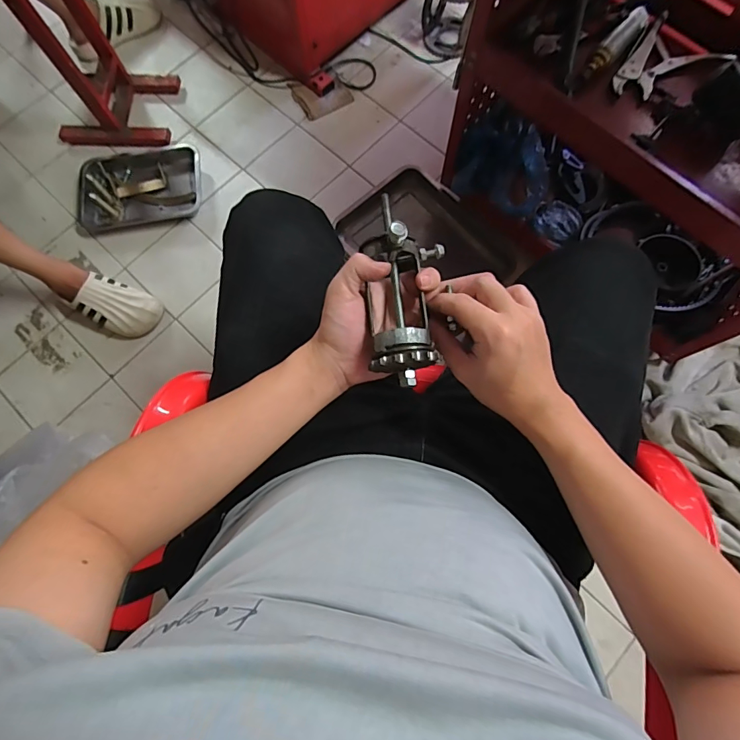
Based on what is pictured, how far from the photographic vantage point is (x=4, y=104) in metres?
1.12

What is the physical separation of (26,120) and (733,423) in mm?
1795

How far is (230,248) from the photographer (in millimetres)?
511

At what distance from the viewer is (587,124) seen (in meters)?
0.67

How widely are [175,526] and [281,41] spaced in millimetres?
1203

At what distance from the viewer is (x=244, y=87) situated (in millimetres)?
1130

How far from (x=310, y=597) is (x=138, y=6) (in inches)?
60.05

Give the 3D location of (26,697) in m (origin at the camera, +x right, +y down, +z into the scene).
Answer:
(-0.125, 0.119, 0.152)

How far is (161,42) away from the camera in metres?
1.16

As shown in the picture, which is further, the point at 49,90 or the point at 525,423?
the point at 49,90

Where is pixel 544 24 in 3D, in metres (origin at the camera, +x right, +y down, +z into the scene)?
(0.295, -0.585, 0.709)

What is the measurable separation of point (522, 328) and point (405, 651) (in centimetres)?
22.5

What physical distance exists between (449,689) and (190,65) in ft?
4.81

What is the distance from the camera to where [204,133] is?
1109 millimetres

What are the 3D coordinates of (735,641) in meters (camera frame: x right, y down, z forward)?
(0.229, 0.170, 0.263)

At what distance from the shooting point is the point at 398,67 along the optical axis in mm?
1133

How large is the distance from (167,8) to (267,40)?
1.135ft

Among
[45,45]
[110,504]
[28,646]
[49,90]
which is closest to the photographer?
[28,646]

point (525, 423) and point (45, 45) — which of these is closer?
point (525, 423)

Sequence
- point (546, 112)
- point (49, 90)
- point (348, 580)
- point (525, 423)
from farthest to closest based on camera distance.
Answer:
1. point (49, 90)
2. point (546, 112)
3. point (525, 423)
4. point (348, 580)

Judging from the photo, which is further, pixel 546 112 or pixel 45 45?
pixel 45 45

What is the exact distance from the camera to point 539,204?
2.945 feet

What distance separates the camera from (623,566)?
0.993 ft
